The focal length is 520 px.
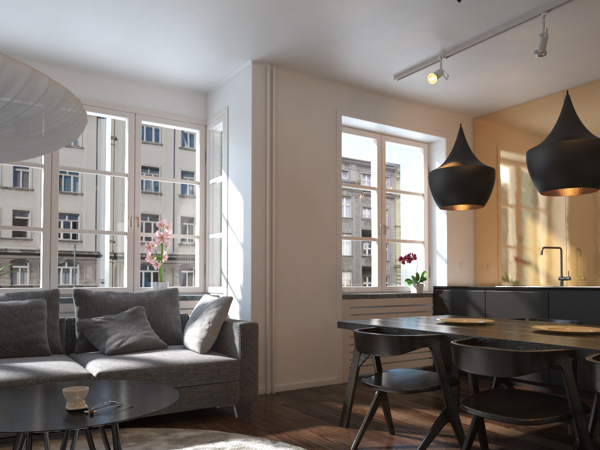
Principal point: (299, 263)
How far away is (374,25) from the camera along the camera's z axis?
3.74m

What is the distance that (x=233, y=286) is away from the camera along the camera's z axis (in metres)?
4.56

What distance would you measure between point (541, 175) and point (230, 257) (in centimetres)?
273

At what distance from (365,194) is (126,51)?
56831 mm

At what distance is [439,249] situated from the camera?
5.67 m

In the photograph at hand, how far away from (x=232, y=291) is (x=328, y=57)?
214 centimetres

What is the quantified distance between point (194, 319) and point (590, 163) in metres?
2.73

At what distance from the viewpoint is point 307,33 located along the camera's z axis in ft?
12.7

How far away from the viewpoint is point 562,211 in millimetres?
5013

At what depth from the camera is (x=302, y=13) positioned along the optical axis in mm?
3581

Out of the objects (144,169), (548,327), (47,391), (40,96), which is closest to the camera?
(40,96)

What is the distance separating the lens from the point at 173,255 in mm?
53172

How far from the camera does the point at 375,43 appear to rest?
13.2ft

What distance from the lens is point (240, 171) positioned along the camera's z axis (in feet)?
14.7

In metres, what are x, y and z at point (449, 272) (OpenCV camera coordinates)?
(1.61, 0.09, 5.60)

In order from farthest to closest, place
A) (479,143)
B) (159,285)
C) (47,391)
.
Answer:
(479,143)
(159,285)
(47,391)

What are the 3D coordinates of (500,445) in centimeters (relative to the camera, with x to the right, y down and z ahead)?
(115, 104, 298)

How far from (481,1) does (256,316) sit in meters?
2.81

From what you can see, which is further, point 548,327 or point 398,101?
point 398,101

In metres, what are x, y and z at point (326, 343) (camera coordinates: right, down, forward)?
(0.24, 0.72, 4.70)

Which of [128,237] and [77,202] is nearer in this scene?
[128,237]

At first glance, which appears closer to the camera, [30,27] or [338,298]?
[30,27]

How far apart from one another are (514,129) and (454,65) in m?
1.40
